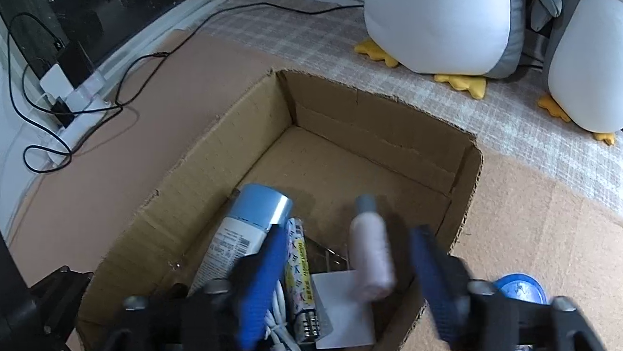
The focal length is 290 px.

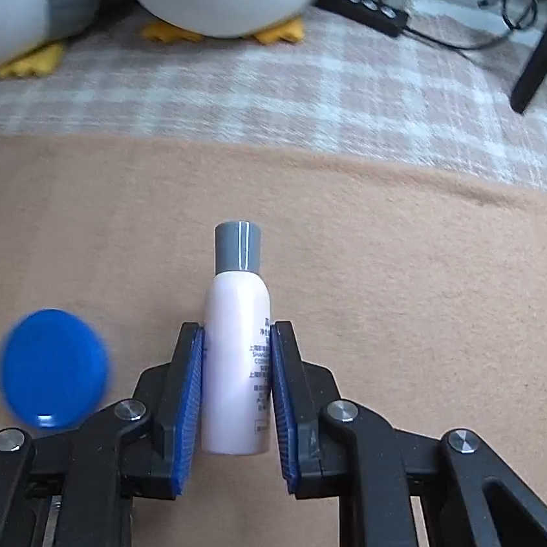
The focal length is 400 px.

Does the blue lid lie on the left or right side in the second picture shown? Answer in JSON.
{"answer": "left"}
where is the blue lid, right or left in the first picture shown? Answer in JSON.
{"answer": "right"}
